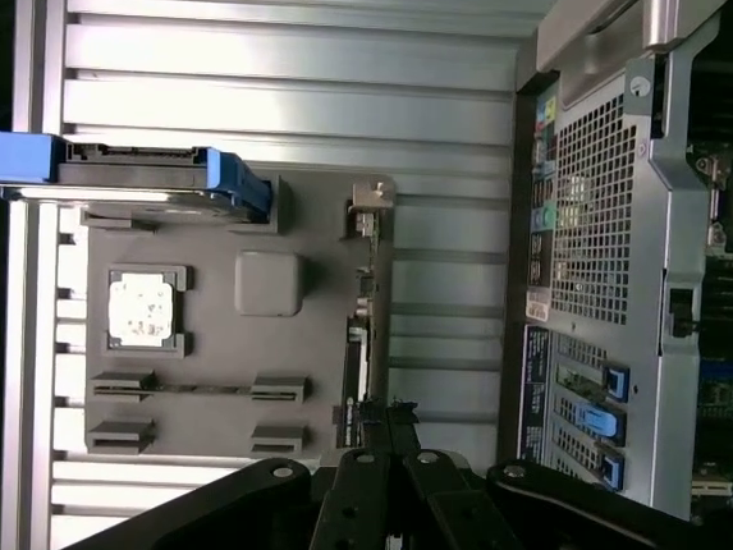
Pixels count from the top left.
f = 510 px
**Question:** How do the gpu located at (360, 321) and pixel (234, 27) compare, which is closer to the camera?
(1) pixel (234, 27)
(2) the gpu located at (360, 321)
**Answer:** 2

